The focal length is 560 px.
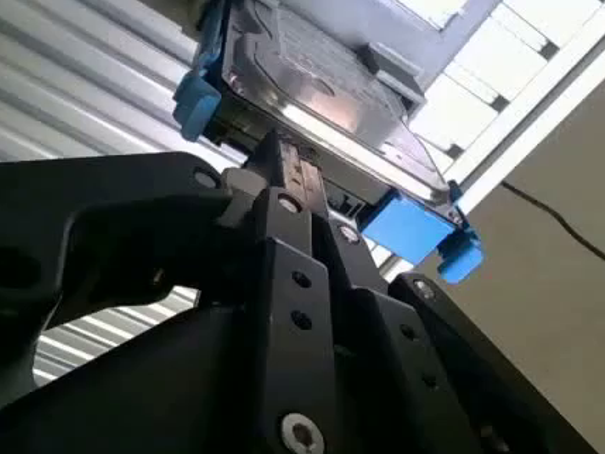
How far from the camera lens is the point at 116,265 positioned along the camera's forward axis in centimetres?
9.9

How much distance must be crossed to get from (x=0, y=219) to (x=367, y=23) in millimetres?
262

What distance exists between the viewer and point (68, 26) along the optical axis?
29.8 centimetres

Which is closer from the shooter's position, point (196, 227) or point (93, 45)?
point (196, 227)

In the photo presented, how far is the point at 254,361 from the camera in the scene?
0.243 ft

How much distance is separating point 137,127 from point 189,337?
280mm

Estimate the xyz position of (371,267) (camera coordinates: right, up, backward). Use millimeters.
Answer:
(14, -8, -121)

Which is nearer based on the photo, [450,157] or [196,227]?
[196,227]

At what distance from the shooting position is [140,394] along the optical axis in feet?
0.229

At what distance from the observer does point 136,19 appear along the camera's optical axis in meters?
0.298

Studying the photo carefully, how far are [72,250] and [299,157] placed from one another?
0.085m

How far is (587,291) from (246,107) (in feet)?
5.380

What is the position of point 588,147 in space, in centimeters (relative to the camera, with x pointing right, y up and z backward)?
(65.4, 18.4, -130.9)

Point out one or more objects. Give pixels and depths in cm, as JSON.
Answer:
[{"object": "disk", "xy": [309, 78], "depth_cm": 20.6}]

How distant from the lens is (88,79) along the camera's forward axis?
0.317 m

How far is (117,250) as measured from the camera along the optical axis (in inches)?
3.82

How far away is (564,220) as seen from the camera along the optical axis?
4.661 ft

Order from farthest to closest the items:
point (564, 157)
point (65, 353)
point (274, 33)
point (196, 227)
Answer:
1. point (564, 157)
2. point (65, 353)
3. point (274, 33)
4. point (196, 227)
